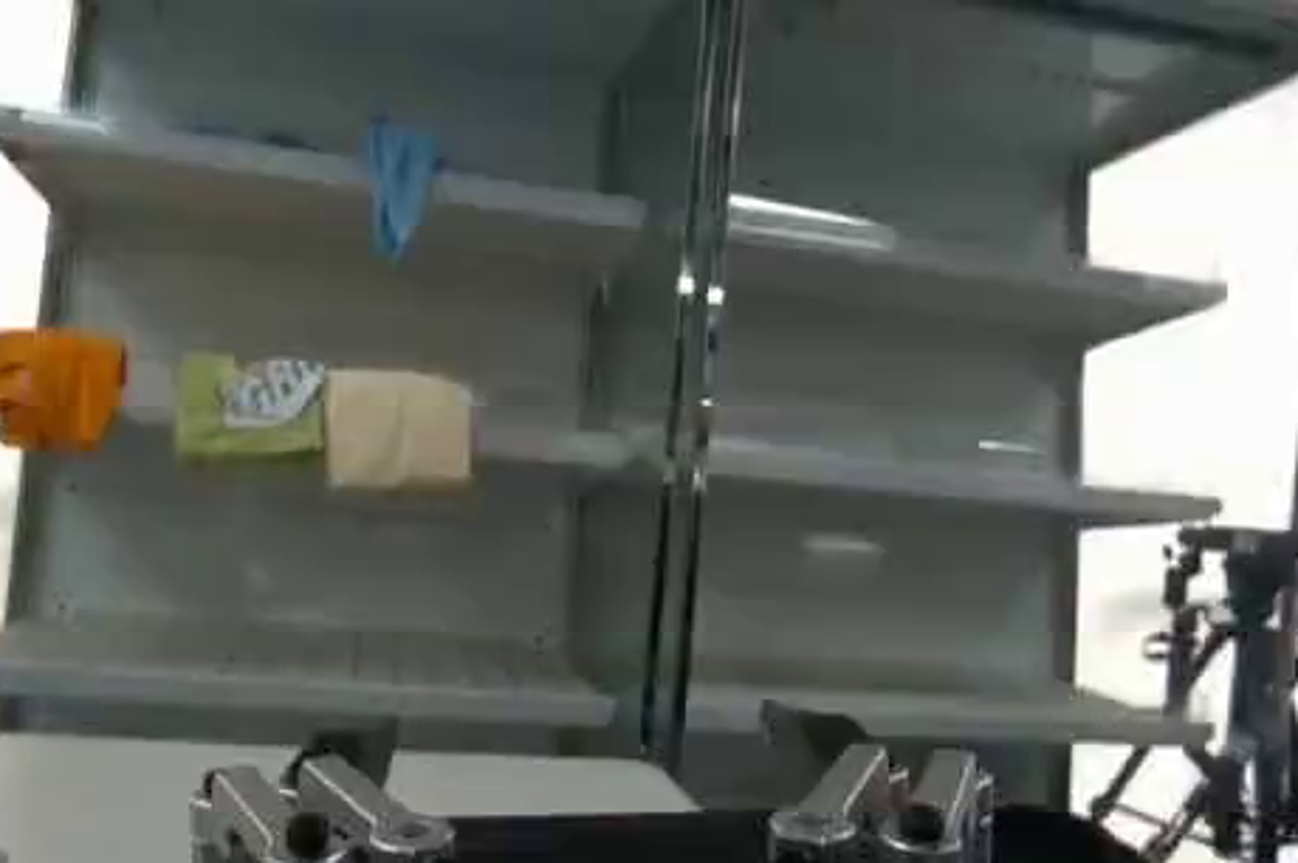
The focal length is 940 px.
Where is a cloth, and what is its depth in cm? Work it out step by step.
Location: (46, 376)
Endpoints: (43, 331), (43, 447)
Size in pixels = 447 - 331 = 116 px
Physical size ≈ 14.6 cm
Depth = focal length · physical size / size in pixels = 940 · 14.6 / 116 = 118.3 cm
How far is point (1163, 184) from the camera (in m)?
1.51
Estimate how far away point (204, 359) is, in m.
1.21
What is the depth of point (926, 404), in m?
1.64
